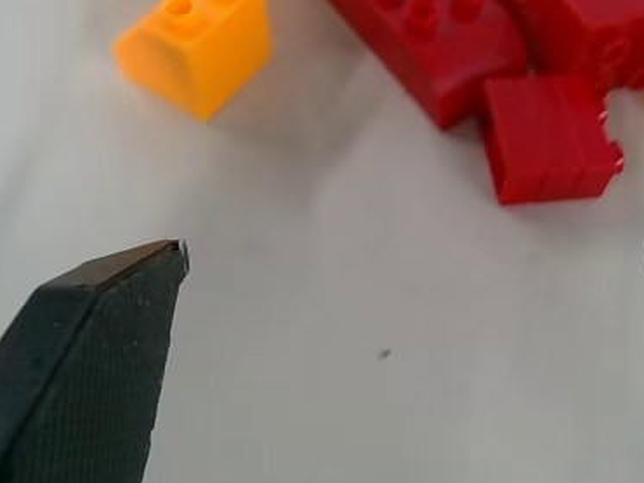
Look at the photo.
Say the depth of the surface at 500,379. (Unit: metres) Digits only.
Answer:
0.154
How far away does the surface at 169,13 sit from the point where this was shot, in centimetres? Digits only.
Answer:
16.9
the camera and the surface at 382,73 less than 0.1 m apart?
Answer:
no
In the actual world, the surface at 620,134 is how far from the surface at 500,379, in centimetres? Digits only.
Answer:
8.1
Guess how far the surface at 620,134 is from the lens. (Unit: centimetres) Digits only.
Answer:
18.4
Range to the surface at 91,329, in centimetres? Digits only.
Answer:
7.3
